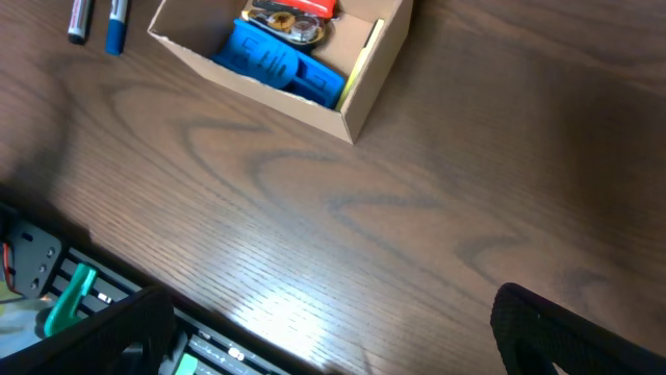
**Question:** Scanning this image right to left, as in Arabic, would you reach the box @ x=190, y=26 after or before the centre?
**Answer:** After.

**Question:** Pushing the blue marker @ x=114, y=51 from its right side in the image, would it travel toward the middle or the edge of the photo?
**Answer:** The edge.

